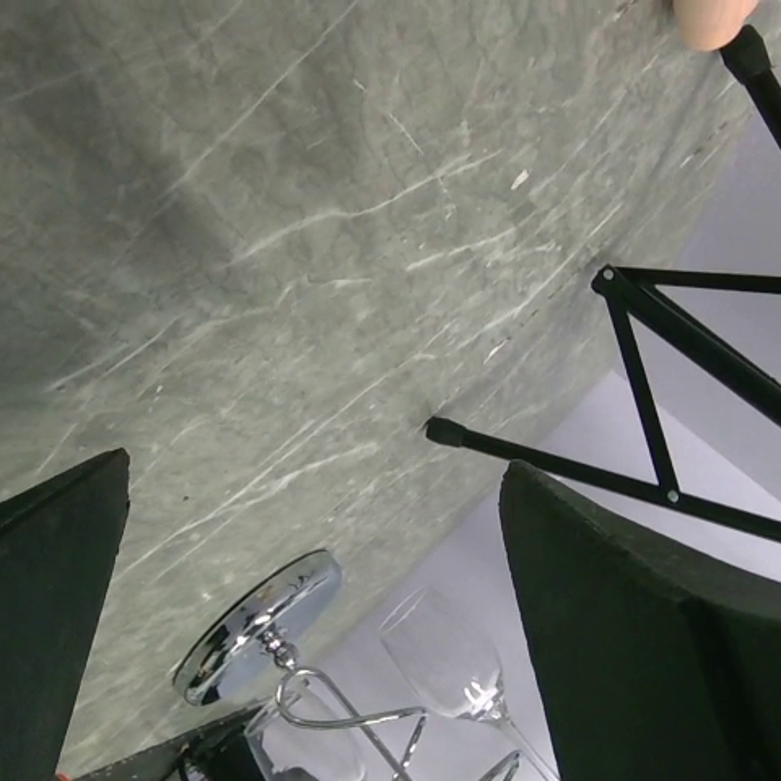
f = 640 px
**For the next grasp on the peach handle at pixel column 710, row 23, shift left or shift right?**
Right

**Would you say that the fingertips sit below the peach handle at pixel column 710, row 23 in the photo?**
Yes

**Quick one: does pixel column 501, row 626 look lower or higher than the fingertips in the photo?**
Lower

